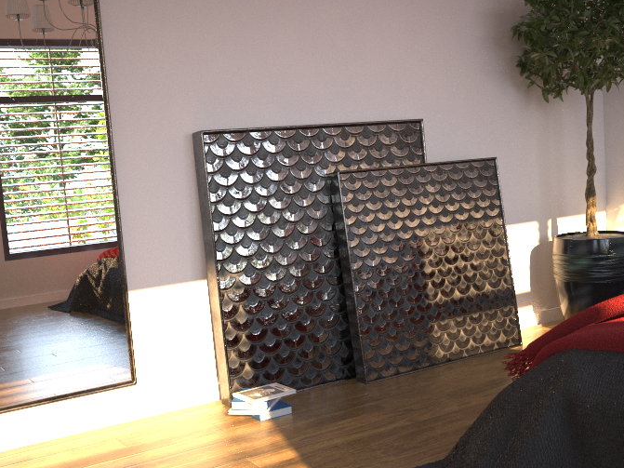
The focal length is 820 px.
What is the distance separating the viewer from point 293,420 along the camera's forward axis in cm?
346

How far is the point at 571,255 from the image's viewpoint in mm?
4447

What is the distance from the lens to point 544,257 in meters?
4.90

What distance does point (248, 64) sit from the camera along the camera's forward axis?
3.83m

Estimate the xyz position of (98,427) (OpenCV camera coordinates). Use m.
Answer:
(-0.92, 0.83, 3.53)

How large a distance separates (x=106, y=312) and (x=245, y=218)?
74cm

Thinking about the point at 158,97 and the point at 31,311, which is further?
the point at 158,97

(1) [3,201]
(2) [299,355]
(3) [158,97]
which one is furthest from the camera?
(2) [299,355]

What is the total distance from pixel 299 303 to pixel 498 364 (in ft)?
3.47

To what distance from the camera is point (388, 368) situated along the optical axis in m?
3.98

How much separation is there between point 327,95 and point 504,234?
123 cm

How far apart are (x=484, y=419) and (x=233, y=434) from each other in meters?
1.09

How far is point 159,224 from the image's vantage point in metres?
3.64

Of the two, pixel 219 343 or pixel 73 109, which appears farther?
pixel 219 343

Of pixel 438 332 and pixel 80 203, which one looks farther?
pixel 438 332

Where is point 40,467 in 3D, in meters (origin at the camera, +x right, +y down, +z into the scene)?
(-1.03, 0.89, 3.11)

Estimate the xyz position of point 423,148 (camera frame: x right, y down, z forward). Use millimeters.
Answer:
(577, -442, 4263)

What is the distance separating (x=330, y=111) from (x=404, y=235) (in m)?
0.72

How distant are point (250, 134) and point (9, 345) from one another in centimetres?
138

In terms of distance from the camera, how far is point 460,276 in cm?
425

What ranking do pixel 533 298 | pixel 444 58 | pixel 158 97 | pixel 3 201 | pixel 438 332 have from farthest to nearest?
pixel 533 298 > pixel 444 58 > pixel 438 332 > pixel 158 97 > pixel 3 201

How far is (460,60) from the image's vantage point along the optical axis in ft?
14.7

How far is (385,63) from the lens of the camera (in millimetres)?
4235
